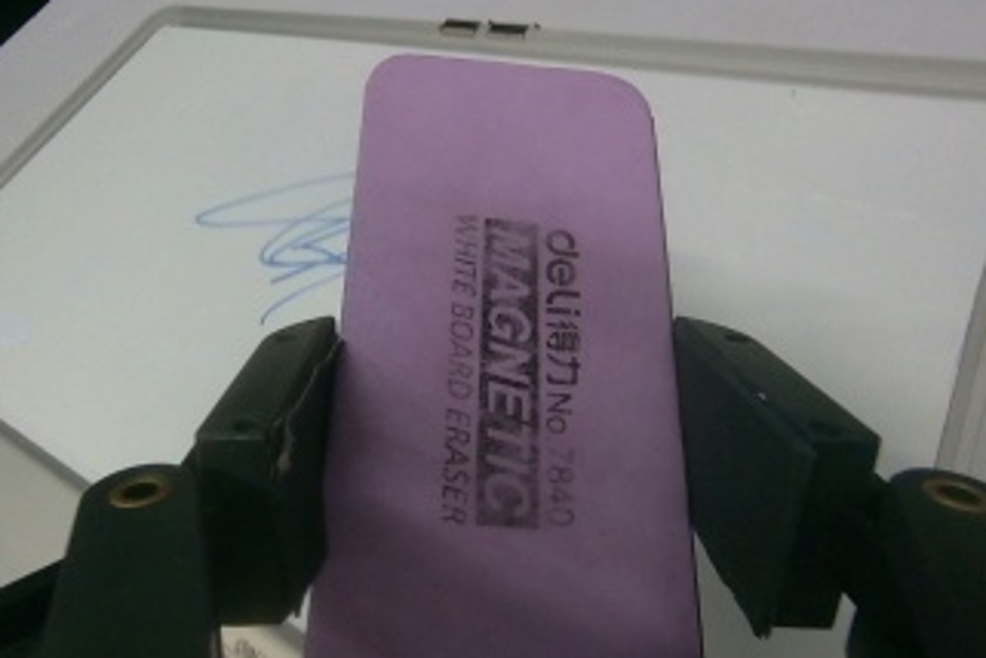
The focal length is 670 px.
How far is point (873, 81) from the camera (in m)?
0.224
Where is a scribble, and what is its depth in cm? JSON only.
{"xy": [299, 210], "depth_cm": 27.6}
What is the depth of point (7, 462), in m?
0.243
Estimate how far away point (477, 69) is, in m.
0.118
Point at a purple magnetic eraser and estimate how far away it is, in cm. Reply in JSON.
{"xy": [505, 582], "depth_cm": 8.2}
